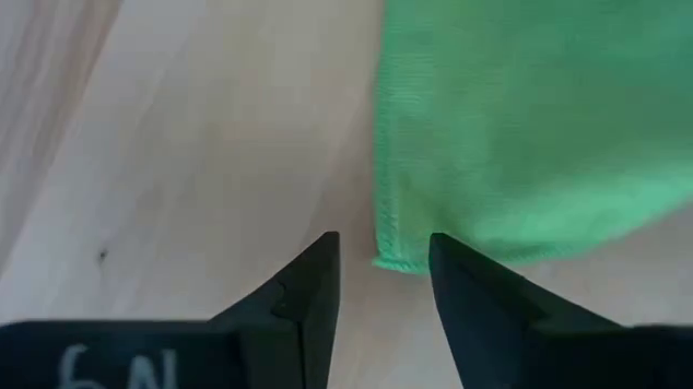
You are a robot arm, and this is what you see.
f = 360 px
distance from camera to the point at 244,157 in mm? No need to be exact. That's 127 millimeters.
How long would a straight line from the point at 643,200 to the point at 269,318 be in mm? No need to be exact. Roughly 144 millimeters in a straight line.
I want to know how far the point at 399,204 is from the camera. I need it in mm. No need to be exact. About 130 millimeters from the camera.
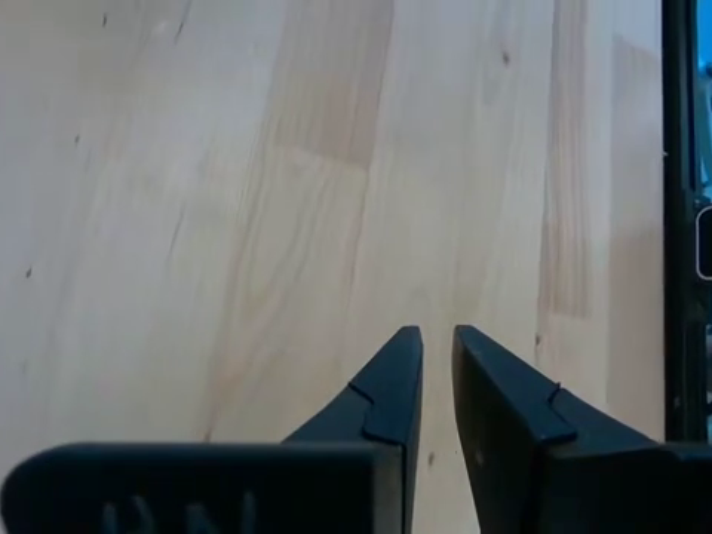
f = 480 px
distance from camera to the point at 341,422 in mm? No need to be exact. That's 65 millimeters.
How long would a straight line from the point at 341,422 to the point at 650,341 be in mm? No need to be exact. Roughly 252 millimeters in a straight line.
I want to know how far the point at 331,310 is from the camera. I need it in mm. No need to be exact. About 190 millimeters from the camera.
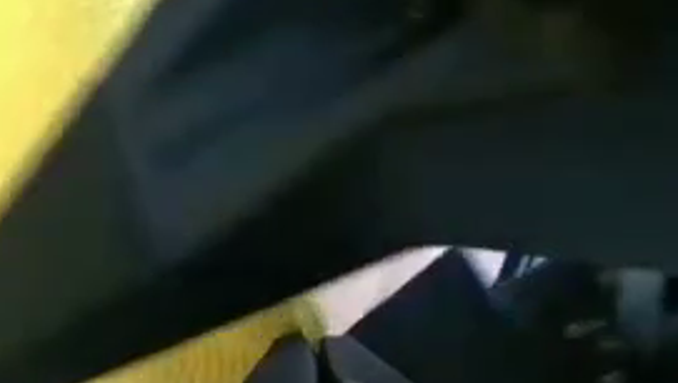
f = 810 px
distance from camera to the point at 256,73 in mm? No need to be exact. That's 73 millimeters.
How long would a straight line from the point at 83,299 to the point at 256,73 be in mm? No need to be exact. Roughly 27 millimeters in a straight line.
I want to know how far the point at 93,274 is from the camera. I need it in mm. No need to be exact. About 74 millimeters from the camera.
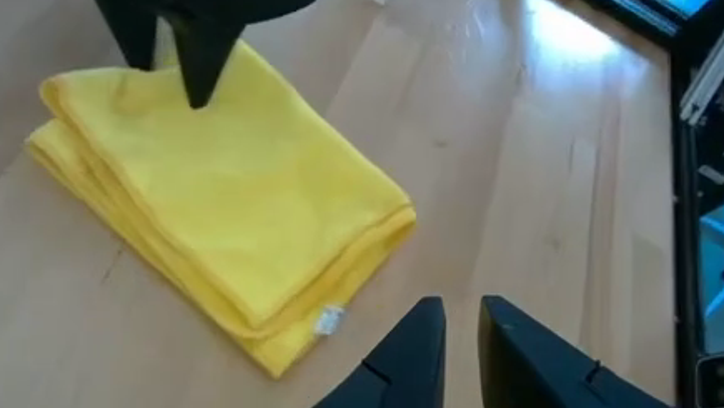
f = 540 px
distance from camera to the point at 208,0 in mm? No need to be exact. That's 261 millimeters.
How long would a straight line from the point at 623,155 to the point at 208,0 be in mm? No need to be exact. Roughly 422 millimeters in a straight line.
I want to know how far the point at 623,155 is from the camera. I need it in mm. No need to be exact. About 519 millimeters from the camera.
